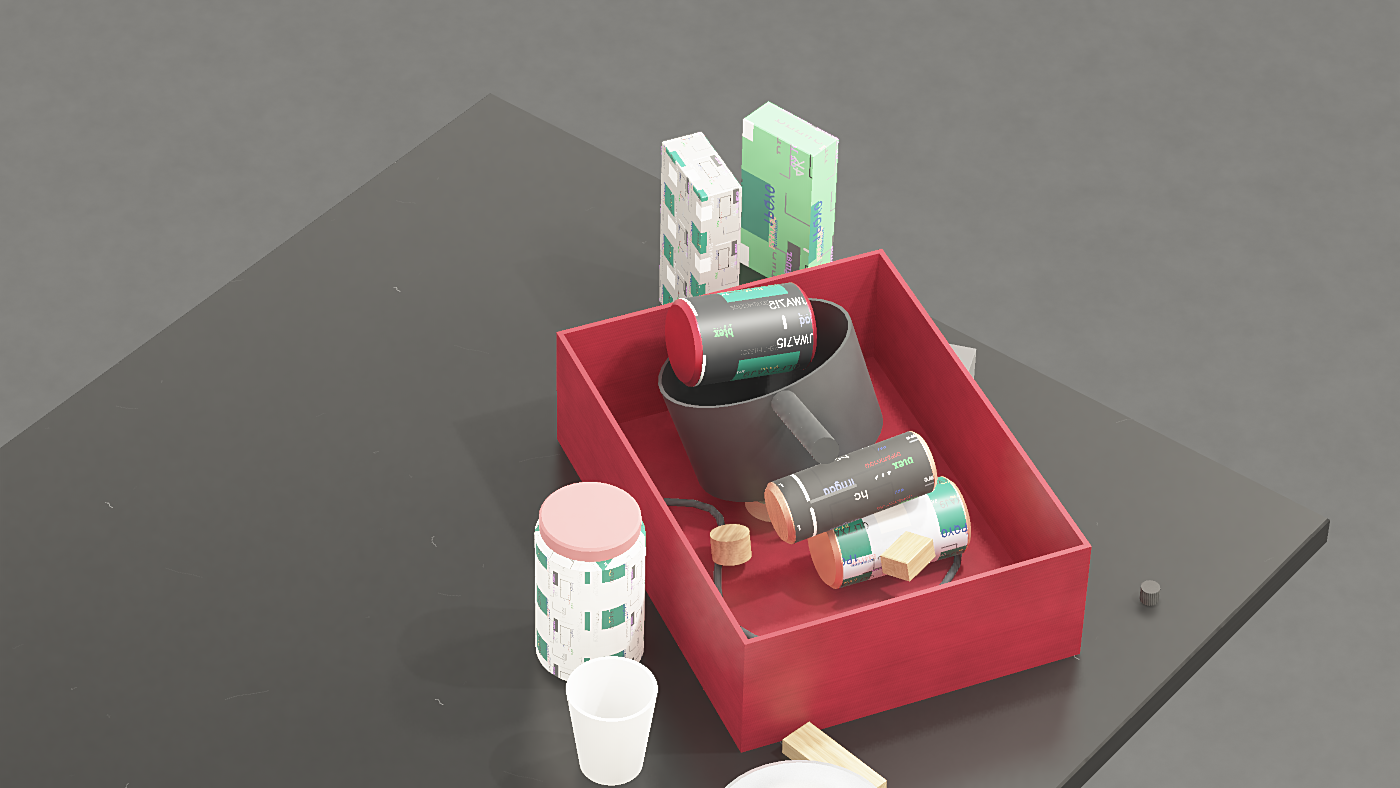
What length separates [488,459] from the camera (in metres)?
3.661

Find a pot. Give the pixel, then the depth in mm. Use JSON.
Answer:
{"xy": [778, 421], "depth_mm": 3520}

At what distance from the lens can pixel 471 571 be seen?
11.671ft

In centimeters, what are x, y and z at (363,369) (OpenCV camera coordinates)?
(-29.3, -2.1, 374.6)

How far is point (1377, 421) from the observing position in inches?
200.67

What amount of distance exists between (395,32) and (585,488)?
7.589ft

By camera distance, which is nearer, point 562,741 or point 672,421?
point 562,741

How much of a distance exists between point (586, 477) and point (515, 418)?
4.30 inches

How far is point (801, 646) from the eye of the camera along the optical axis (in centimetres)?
335.6

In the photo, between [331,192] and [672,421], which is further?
[331,192]

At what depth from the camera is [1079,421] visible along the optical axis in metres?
3.712

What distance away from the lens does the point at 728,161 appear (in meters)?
5.447

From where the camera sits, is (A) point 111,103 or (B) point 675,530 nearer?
(B) point 675,530

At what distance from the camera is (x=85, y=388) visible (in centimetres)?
372.0

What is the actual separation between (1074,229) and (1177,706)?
832mm

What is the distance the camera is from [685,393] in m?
3.642

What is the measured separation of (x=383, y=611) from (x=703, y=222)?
0.442 metres

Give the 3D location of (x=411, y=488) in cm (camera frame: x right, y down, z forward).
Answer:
(-24.4, 8.0, 363.2)
